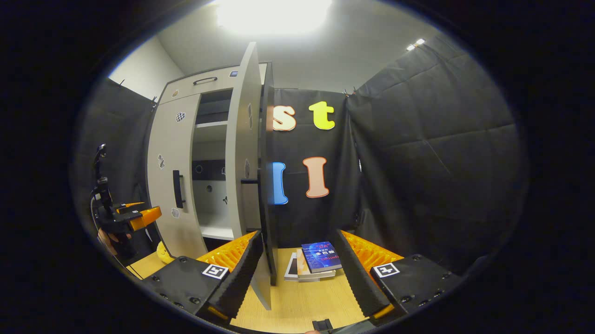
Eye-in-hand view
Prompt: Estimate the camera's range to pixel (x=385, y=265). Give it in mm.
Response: 61 millimeters

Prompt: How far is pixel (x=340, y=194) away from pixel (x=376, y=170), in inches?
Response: 13.2 inches

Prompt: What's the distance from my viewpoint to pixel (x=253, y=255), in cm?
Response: 10.7 centimeters

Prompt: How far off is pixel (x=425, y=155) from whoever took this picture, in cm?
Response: 47.5 centimeters

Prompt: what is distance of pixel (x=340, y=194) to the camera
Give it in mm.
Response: 1040 millimeters

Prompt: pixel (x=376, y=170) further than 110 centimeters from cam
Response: nope

